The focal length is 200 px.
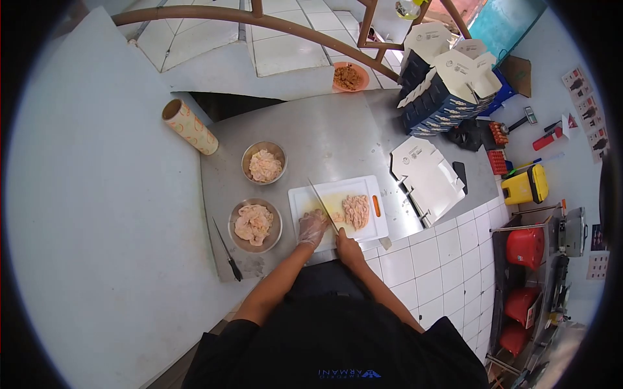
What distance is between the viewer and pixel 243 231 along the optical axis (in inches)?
26.91

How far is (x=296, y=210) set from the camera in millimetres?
734

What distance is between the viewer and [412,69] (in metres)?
0.640

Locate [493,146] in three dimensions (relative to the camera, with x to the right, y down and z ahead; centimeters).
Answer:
(230.1, -65.4, 163.9)

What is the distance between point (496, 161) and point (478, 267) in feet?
4.222

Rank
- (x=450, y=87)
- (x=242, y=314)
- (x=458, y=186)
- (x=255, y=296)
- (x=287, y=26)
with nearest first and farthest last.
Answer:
(x=242, y=314), (x=255, y=296), (x=287, y=26), (x=450, y=87), (x=458, y=186)

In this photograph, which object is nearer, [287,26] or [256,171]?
[287,26]

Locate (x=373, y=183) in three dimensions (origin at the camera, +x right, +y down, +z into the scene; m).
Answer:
(0.248, -0.061, 0.761)

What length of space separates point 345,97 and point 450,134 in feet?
1.875

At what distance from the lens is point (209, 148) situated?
2.416 feet

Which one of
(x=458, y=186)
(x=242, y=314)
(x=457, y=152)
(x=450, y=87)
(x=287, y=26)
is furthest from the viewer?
(x=457, y=152)

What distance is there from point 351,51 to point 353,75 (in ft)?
0.713

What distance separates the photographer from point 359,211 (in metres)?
0.712

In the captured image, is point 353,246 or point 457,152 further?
point 457,152

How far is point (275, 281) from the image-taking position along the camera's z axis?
45.6 cm

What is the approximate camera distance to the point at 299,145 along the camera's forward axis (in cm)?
81.2

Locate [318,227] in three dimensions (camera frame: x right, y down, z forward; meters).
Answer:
(0.022, 0.092, 0.636)

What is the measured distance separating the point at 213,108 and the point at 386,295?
1319mm

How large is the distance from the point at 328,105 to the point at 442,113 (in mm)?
515

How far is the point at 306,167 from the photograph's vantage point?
0.787 m

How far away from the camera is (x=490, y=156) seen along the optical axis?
1617 millimetres

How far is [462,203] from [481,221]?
4.593ft
